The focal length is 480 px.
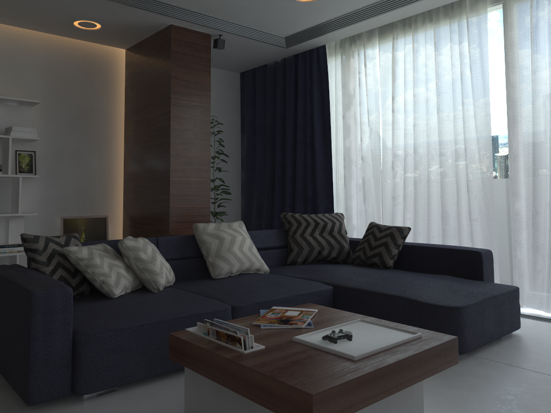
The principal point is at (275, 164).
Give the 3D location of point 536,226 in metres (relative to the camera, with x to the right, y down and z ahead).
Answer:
(1.95, 0.46, 3.55)

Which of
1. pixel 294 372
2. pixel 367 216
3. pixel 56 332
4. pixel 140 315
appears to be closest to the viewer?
pixel 294 372

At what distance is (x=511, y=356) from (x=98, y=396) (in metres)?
2.15

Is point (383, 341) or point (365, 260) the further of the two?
point (365, 260)

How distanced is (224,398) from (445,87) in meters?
3.42

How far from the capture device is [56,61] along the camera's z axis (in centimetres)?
497

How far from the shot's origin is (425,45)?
4392 millimetres

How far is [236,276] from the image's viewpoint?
3358 mm

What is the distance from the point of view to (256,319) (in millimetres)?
2055

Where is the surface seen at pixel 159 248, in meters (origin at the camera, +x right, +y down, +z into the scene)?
(-0.81, 0.59, 3.31)

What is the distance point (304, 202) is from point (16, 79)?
3253 millimetres

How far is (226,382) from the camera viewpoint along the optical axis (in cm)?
161

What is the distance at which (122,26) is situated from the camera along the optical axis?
462 centimetres

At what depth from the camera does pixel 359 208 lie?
16.1ft

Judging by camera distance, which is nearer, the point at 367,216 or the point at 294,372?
the point at 294,372

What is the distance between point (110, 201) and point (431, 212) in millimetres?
3387

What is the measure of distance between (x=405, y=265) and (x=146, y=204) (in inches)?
103

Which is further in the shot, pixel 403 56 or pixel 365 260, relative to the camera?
pixel 403 56

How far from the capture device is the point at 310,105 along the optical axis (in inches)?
214

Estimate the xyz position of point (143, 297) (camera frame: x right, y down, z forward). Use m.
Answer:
(-0.75, 0.75, 2.69)

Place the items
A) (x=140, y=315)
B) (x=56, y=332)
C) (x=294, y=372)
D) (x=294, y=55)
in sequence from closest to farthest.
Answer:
(x=294, y=372) < (x=56, y=332) < (x=140, y=315) < (x=294, y=55)

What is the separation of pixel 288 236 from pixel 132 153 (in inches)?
82.3

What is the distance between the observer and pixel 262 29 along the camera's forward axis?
4.74 meters
